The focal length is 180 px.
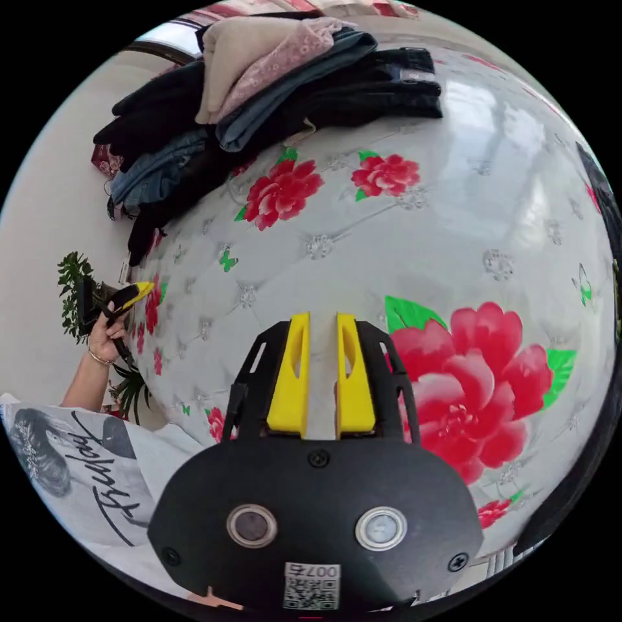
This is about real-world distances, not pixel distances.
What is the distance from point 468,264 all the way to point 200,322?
1.477 ft

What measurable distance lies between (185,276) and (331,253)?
1.288 feet

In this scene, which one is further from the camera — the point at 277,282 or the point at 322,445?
the point at 277,282

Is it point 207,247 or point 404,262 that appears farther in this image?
point 207,247

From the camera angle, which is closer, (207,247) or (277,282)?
(277,282)

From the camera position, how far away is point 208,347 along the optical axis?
1.051 feet

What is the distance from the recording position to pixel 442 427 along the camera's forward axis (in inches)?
5.58

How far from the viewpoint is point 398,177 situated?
0.597 ft

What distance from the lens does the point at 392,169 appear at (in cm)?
18.5

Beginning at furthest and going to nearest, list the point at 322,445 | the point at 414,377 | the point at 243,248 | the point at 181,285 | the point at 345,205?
the point at 181,285 → the point at 243,248 → the point at 345,205 → the point at 414,377 → the point at 322,445

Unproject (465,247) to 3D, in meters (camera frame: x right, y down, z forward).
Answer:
(0.168, -0.075, 0.146)

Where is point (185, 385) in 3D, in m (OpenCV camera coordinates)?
(-0.307, 0.167, 0.362)

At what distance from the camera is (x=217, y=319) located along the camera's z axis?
31.2cm

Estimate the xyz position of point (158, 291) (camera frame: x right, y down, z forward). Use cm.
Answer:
(-53.3, -8.8, 49.7)

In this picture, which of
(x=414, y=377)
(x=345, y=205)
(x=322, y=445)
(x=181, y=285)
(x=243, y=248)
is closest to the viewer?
(x=322, y=445)

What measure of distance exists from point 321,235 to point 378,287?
10.5 centimetres

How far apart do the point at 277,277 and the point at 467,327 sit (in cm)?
24.4

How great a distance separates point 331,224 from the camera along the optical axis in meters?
0.22

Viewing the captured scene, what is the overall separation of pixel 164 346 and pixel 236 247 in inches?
15.37

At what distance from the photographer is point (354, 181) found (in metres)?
0.21

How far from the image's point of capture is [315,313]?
8.73 inches

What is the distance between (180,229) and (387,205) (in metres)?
0.61

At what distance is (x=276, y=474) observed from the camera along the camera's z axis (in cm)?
4.0
